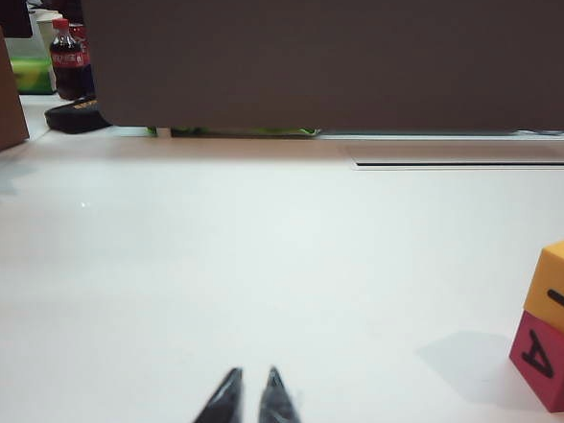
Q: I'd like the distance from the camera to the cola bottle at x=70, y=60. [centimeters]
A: Close to 92.5 centimeters.
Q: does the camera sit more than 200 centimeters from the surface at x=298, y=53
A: nope
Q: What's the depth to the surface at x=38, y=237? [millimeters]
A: Maybe 462 millimeters.
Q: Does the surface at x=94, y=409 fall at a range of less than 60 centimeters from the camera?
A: yep
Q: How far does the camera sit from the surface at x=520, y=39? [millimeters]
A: Looks like 708 millimeters.
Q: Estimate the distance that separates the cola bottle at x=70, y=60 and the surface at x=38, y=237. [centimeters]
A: ~60.4 centimeters
